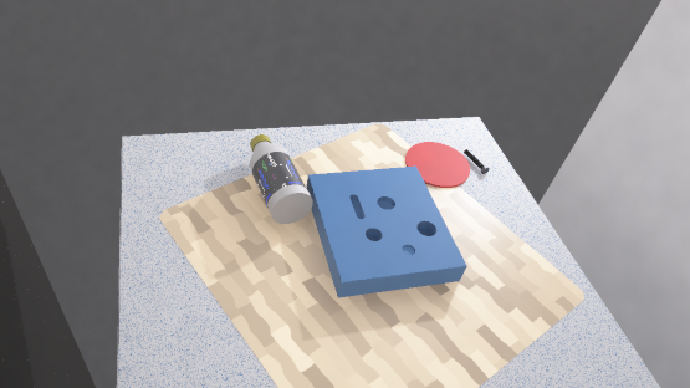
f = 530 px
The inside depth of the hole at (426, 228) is 19 millimetres.
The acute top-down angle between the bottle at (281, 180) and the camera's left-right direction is 66°.
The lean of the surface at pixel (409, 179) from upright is 90°.
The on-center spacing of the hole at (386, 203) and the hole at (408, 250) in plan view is 81 millimetres.
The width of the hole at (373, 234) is 22 millimetres.
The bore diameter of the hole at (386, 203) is 25 millimetres.
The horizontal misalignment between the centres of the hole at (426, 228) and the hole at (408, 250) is 47 millimetres.
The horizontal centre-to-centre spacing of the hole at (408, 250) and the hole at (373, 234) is 47 millimetres.
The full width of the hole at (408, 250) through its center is 17 millimetres.
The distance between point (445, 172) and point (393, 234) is 189 millimetres.
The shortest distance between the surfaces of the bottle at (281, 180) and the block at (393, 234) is 5 millimetres.
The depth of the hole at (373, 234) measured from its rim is 17 millimetres.
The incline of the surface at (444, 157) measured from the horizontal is 0°.
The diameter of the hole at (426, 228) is 26 millimetres.
